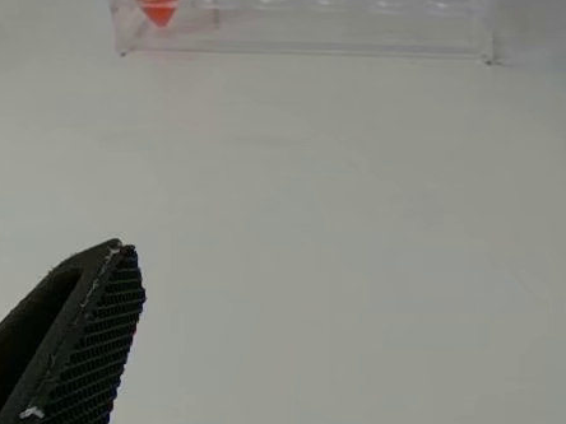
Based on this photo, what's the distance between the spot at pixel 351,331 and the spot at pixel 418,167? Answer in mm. Around 127 millimeters.
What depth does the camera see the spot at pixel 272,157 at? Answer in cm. 43.0 centimeters, roughly.
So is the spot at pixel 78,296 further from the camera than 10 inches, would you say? No.
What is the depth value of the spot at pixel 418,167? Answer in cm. Maybe 41.4 centimeters.
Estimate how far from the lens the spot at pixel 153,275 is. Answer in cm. I'd say 35.2 centimeters.
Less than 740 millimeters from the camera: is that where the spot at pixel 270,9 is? Yes.
